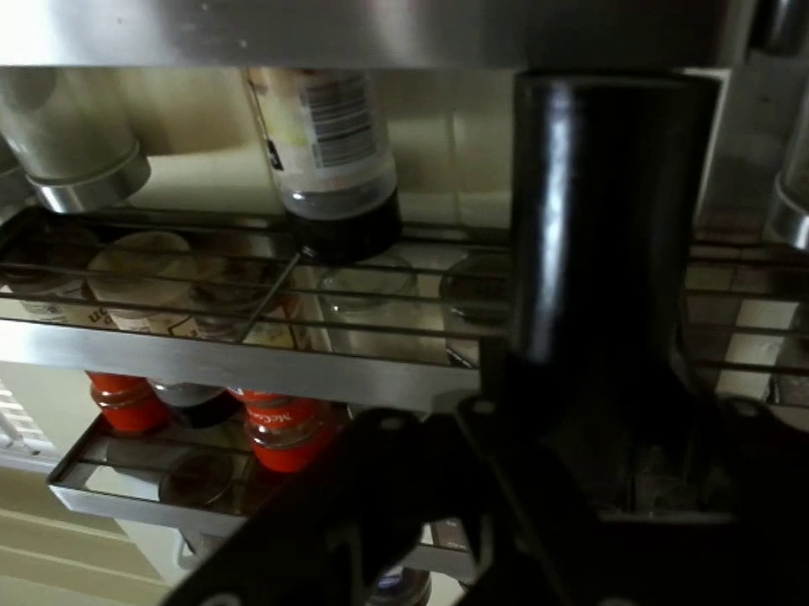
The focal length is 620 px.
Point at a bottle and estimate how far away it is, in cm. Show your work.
Position in the image: (328, 141)
Edge pixels: (276, 173), (388, 142)
Size in the image = sqrt((388 - 276)**2 + (173 - 142)**2) = 116 px
True size ~ 4.0 cm
Depth = focal length * true size / size in the image = 620 * 4.0 / 116 = 21.4 cm
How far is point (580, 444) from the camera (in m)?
0.148
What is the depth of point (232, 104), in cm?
25.5
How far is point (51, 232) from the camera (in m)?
0.303
